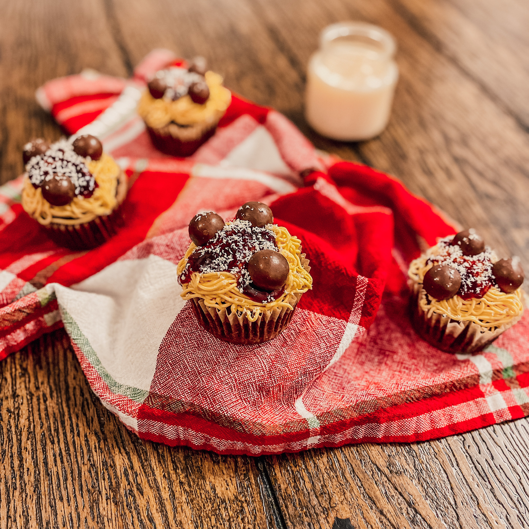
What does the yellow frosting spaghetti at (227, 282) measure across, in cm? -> 7cm
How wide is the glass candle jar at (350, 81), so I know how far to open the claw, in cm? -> 7cm
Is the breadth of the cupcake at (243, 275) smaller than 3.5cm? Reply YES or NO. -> NO
